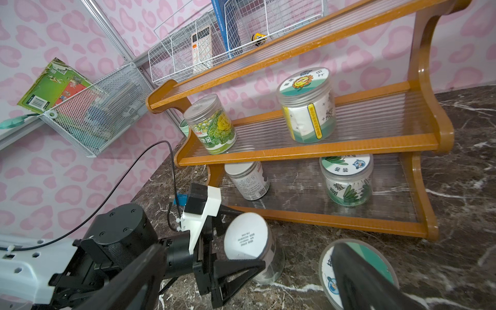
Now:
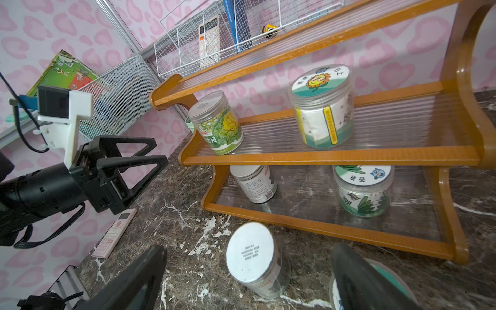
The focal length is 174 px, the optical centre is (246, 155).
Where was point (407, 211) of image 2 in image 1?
[388, 198]
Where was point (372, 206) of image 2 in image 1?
[355, 194]
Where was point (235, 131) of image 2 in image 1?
[229, 131]
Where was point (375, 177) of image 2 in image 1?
[356, 167]
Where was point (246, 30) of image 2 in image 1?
[236, 38]
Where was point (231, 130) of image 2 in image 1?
[225, 130]
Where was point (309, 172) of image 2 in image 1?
[299, 169]
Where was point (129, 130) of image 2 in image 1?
[123, 136]
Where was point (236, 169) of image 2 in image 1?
[231, 167]
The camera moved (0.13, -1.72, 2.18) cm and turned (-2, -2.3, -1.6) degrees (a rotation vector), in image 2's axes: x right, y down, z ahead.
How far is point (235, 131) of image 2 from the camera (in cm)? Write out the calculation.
Same point in image 1: (229, 131)
Lens distortion: small
Without the rotation = (229, 131) rotated by (2, 2.3, 1.6) degrees = (237, 124)
Shift in y = 124 - 131 = -7 px, too small to triangulate
Estimated depth ~ 37.0 cm
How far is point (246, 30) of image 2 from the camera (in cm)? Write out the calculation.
Same point in image 1: (236, 38)
Lens distortion: small, but non-square pixels can throw off triangulation
Estimated depth ~ 45.3 cm
